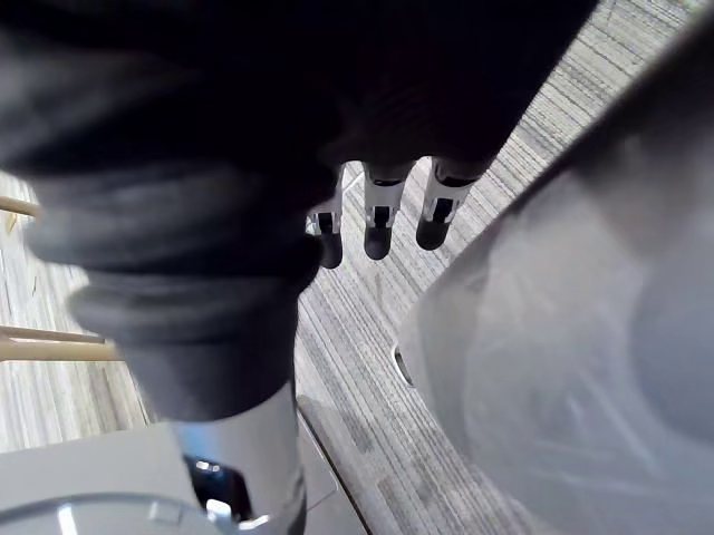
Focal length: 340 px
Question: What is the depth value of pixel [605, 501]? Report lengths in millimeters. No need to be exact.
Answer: 97

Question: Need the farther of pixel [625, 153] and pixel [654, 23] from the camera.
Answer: pixel [654, 23]

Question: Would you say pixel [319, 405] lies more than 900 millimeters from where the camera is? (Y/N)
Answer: N

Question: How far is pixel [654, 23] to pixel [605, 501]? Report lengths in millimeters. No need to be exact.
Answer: 649

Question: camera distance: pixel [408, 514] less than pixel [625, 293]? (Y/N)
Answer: N

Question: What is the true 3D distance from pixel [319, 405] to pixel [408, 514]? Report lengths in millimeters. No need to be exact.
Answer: 222

